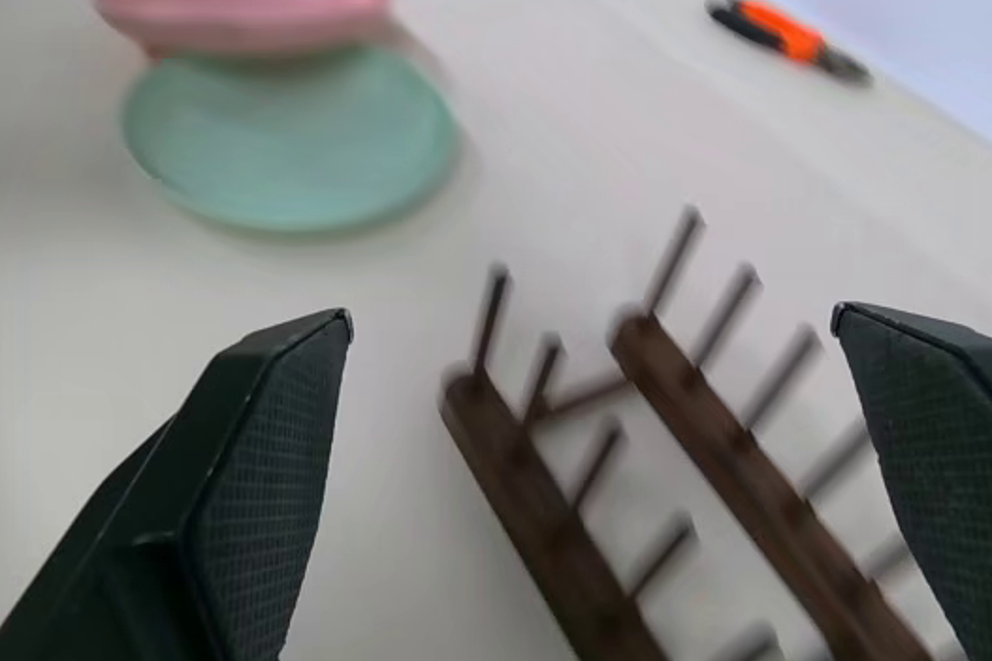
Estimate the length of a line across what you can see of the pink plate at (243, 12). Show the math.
Real size ≈ 18.6 cm
Edges: (100, 12), (388, 12)
Apparent size = 388 - 100 = 288 px
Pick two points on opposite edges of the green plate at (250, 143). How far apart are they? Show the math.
Real size ≈ 18.8 cm
Edges: (129, 150), (456, 132)
Apparent size = sqrt((456 - 129)^2 + (150 - 132)^2) = 327 px
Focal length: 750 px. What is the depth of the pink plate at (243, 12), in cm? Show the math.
Distance from the camera = focal length * real size / apparent size = 750 * 18.6 / 288 = 48.4 cm
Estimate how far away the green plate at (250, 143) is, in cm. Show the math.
Distance from the camera = focal length * real size / apparent size = 750 * 18.8 / 327 = 43.1 cm
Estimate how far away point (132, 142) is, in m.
0.40
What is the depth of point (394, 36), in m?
0.55
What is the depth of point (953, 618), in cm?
7.8
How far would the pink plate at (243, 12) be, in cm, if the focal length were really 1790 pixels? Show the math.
Distance from the camera = focal length * real size / apparent size = 1790 * 18.6 / 288 = 115.6 cm
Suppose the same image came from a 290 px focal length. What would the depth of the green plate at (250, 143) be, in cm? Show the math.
Distance from the camera = focal length * real size / apparent size = 290 * 18.8 / 327 = 16.7 cm
